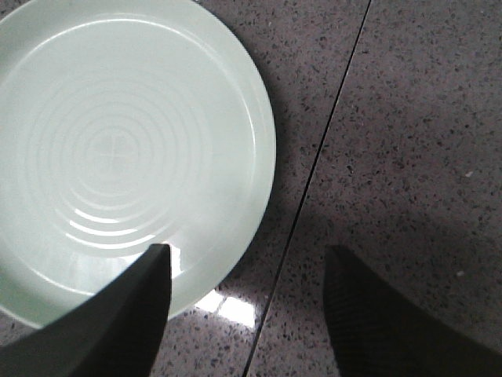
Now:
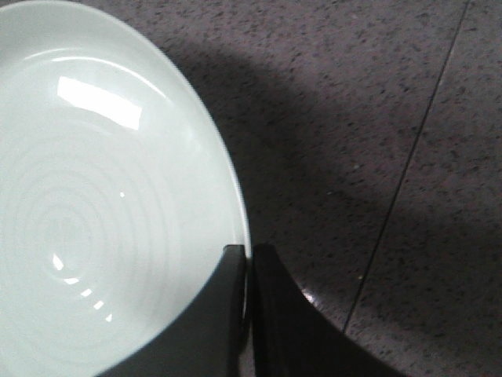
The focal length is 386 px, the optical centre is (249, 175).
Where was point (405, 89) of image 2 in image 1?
[304, 108]
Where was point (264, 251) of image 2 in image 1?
on the gripper
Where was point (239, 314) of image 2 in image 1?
on the gripper
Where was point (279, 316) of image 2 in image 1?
on the gripper
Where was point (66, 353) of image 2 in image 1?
out of view
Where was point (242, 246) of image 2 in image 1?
on the gripper
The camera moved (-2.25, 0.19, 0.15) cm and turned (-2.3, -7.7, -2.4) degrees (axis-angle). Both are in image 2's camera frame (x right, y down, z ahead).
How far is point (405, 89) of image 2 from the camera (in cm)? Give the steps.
Match in image 1: (304, 108)
Lens distortion: small
Without the rotation = (304, 108) rotated by (2.3, 7.7, 2.4) degrees = (362, 93)
Parallax in x = 362 - 405 = -43 px
Pixels from centre = 362 - 249 = 113 px
Depth = (focal length * move right - pixels from centre * move ahead) / parallax = (386 * (-2.25) - 113 * 0.15) / (-43) = (-868.5 - 16.95) / (-43) = -885.45 / (-43) = 20.6 cm
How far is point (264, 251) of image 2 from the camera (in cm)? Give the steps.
Match in image 1: it moves with the camera, so can't triangulate
Depth ~ 10.9 cm
